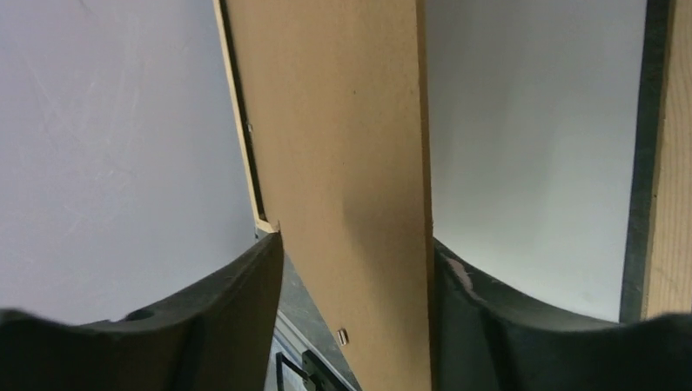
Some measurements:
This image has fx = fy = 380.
Query: What's the z-distance of the board near column 342, row 142 from the camera?
Result: Approximately 5.6 inches
Query: Give me the depth of the frame rail near column 682, row 151.
Result: Approximately 6.3 inches
Query: What depth would a depth sensor at the camera report for pixel column 127, row 64?
Result: Approximately 17.6 inches
Query: Given pixel column 653, row 135 and pixel column 57, row 286, return the one closer to the camera.
Result: Pixel column 653, row 135
Query: I want to know how far pixel column 438, row 202 is from the camera.
Result: Approximately 10.8 inches
Query: Give the depth of pixel column 474, row 144 relative to the camera.
Result: Approximately 9.4 inches
Query: Give the depth of pixel column 433, row 307 relative to the camera.
Result: Approximately 4.4 inches
Query: Camera-to-pixel column 104, row 286 range?
Result: Approximately 20.5 inches
